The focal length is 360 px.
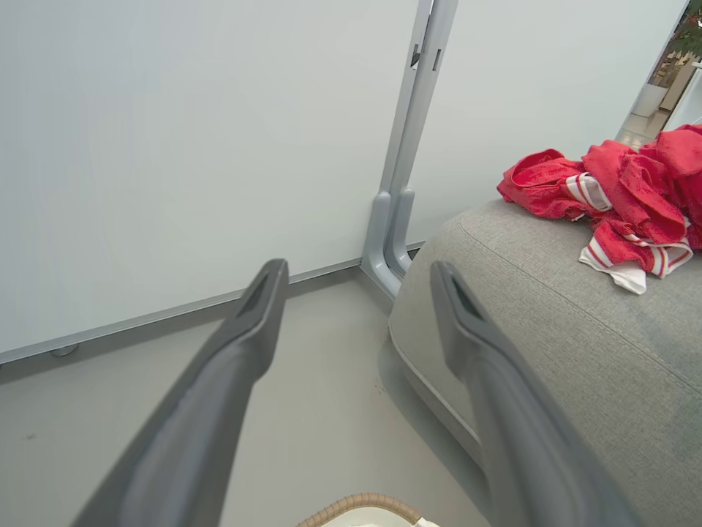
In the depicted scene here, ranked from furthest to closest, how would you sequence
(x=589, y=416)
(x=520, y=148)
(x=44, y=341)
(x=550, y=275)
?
1. (x=520, y=148)
2. (x=44, y=341)
3. (x=550, y=275)
4. (x=589, y=416)

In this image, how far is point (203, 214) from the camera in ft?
1.827

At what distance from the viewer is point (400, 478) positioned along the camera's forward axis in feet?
1.666

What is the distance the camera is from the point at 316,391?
609mm

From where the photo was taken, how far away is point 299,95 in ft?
1.764

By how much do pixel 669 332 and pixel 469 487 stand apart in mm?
353

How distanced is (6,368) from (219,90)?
21.98 inches

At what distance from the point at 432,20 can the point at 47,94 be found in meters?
0.559

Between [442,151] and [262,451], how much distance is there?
2.196 feet

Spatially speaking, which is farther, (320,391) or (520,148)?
(520,148)

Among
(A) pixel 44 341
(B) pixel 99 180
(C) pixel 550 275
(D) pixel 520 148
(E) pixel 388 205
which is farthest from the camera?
(D) pixel 520 148

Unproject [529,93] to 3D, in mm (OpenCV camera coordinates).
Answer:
(407, -387, 805)

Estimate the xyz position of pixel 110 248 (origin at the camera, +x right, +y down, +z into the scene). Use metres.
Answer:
(-0.350, -0.022, 0.506)

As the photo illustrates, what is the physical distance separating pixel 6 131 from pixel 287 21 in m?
0.358

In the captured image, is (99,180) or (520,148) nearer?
(99,180)

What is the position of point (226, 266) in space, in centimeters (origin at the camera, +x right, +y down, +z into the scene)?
(-22.3, 0.5, 63.2)

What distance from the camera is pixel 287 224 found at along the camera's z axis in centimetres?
65.5

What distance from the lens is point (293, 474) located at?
489 mm

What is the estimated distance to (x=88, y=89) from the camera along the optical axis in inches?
15.64

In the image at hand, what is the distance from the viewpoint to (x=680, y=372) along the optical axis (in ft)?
0.969

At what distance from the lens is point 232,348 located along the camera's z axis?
8.1cm

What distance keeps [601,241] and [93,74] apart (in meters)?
0.592

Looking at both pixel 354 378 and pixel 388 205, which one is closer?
pixel 354 378
